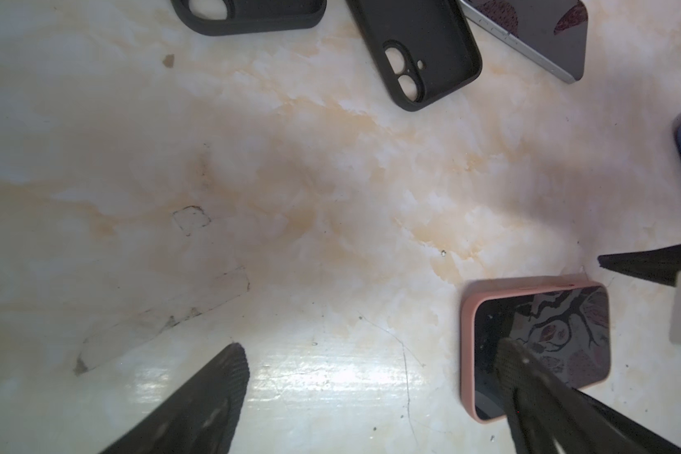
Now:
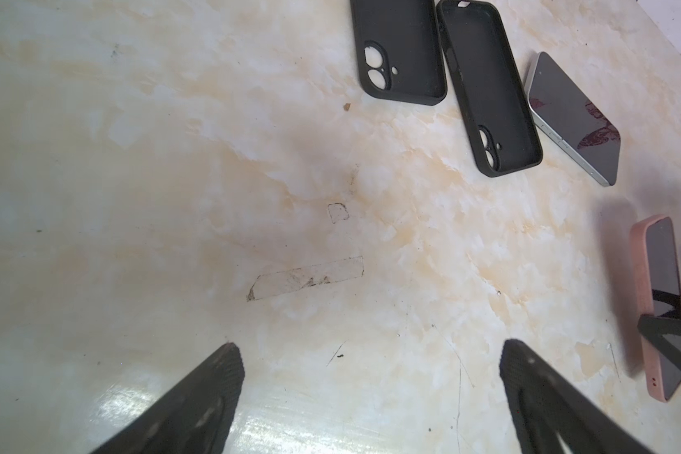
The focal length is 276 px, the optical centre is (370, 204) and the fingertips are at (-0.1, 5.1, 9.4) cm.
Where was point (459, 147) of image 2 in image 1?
[364, 79]
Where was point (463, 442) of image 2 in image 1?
[418, 426]
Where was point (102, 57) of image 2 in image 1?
out of view
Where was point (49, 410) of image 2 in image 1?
out of view
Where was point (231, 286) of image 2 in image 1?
[43, 366]
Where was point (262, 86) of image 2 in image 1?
[4, 61]
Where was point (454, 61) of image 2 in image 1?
out of view
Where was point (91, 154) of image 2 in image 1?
out of view
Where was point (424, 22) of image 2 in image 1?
out of view
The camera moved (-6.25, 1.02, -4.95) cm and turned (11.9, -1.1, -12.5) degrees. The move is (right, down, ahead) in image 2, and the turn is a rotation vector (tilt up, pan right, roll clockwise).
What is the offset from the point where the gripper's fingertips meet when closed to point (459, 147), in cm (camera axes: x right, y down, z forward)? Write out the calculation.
In image 1: (364, 79)
Lens distortion: small
With the camera's turn undone = (364, 79) rotated by (-11.9, 1.1, 12.5) degrees = (389, 145)
Disparity in x = 389 - 459 = -70 px
Pixels from centre = 389 - 370 = 19 px
Depth = (focal length · move right - pixels from centre · move ahead) / disparity = (276 · (-6.25) - 19 · (-4.95)) / (-70) = (-1725 - (-94.05)) / (-70) = -1630.95 / (-70) = 23.3 cm
Right of the camera ≈ 7.6 cm
Down from the camera ≈ -4.5 cm
Offset = (right, down, depth) - fingertips = (7.6, -4.5, 23.3) - (-0.1, 5.1, 9.4) = (7.7, -9.6, 13.9) cm
Would the fingertips close on that exact spot? no
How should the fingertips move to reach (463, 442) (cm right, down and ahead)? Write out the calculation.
In image 1: (418, 426)
Lens distortion: small
With the camera's turn undone = (418, 426) rotated by (-11.9, 1.1, 12.5) degrees = (367, 549)
Disparity in y = 549 - 442 = 107 px
Pixels from centre = 549 - 204 = 345 px
Depth = (focal length · move down - pixels from centre · move ahead) / disparity = (276 · 1.02 - 345 · (-4.95)) / 107 = (281.52 - (-1707.75)) / 107 = 1989.27 / 107 = 18.6 cm
Right of the camera ≈ 6.3 cm
Down from the camera ≈ 15.1 cm
Offset = (right, down, depth) - fingertips = (6.3, 15.1, 18.6) - (-0.1, 5.1, 9.4) = (6.4, 10.0, 9.2) cm
Would the fingertips close on that exact spot? no
